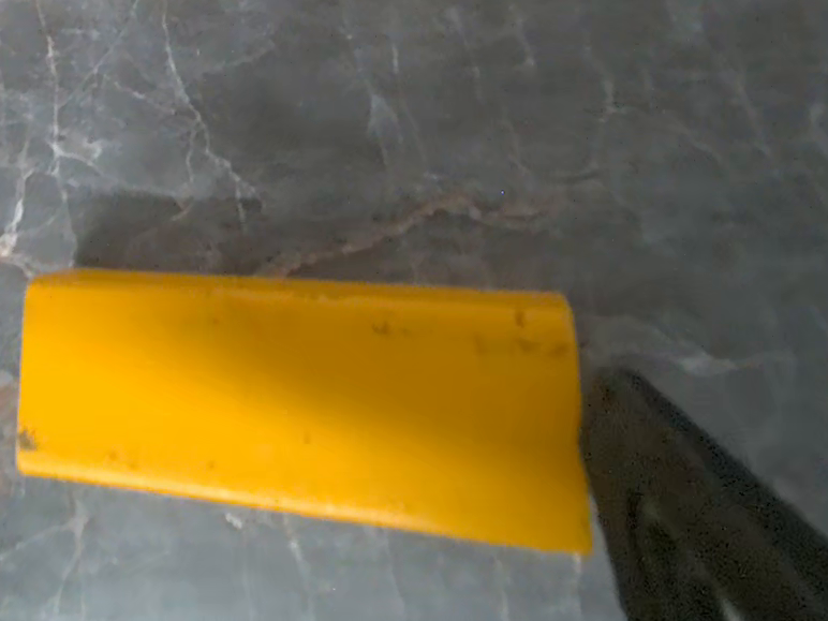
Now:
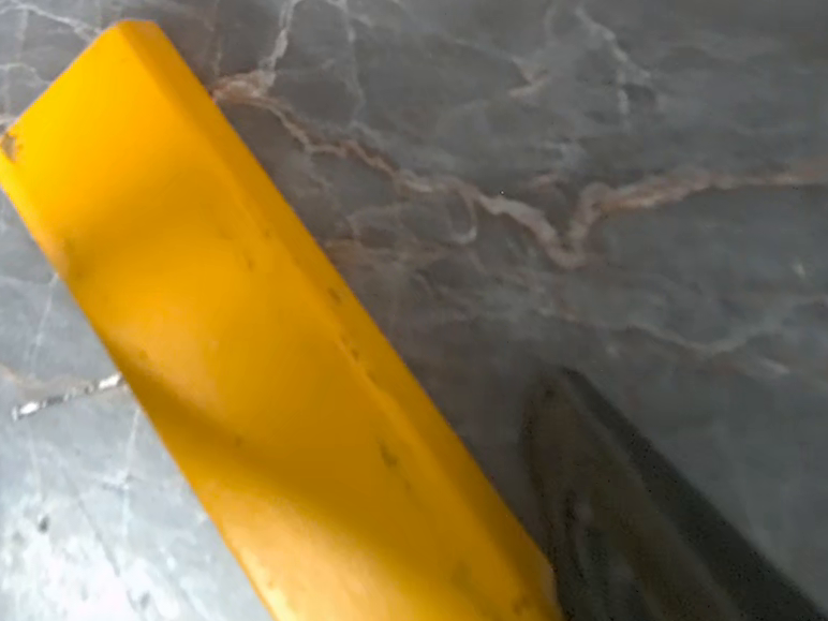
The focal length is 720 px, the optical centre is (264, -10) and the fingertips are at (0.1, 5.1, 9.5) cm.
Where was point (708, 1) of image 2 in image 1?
[284, 128]
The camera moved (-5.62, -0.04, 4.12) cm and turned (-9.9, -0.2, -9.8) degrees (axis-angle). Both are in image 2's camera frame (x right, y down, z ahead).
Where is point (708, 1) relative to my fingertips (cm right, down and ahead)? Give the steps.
In image 1: (284, 128)
Lens distortion: small
With the camera's turn undone = (284, 128) rotated by (9.9, 0.2, 9.8) degrees = (273, 4)
Parallax in x = 273 - 708 = -435 px
Pixels from centre = 273 - 264 = 9 px
Depth = (focal length * move right - pixels from centre * move ahead) / parallax = (720 * (-5.62) - 9 * 4.12) / (-435) = (-4046.4 - 37.08) / (-435) = -4083.48 / (-435) = 9.4 cm
Right of the camera = (x - centre x) * depth / focal length = (708 - 264) * 9.4 / 720 = 5.8 cm
Down from the camera = (y - centre y) * depth / focal length = (1 - (-10)) * 9.4 / 720 = 0.1 cm
From the fingertips = (right, down, depth) - fingertips = (5.8, 0.1, 9.4) - (0.1, 5.1, 9.5) = (5.7, -5.0, -0.1) cm
If I closed now, would that point be between the fingertips? no
